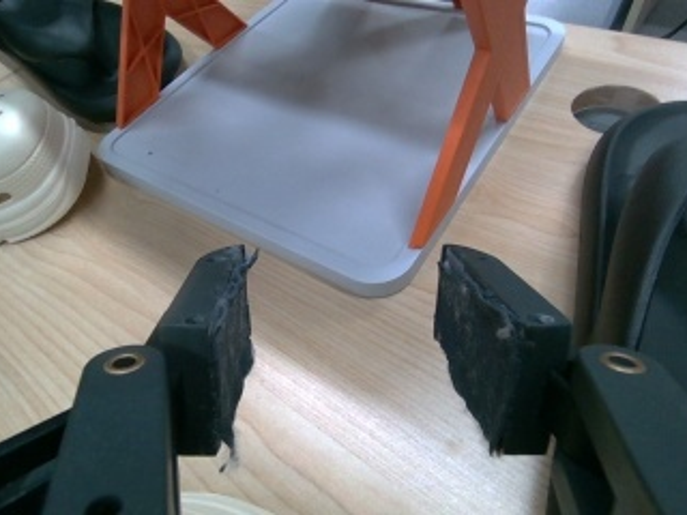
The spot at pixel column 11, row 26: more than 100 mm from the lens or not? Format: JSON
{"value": true}
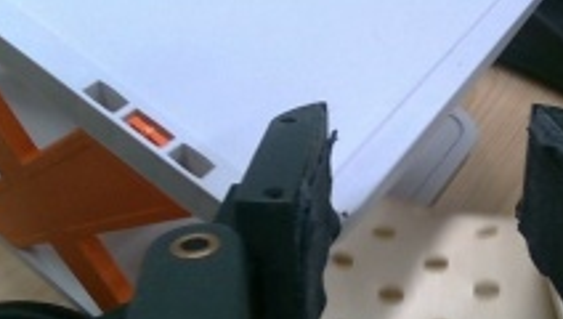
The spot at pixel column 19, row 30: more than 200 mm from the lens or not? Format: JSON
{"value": false}
